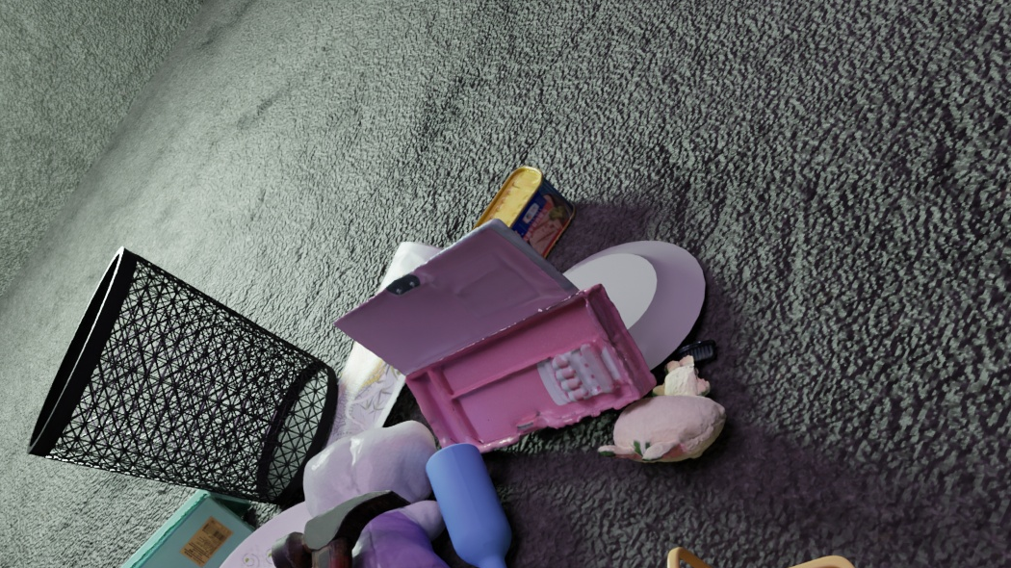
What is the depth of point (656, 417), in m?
0.611
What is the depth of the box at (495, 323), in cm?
69.8
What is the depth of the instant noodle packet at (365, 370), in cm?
92.8
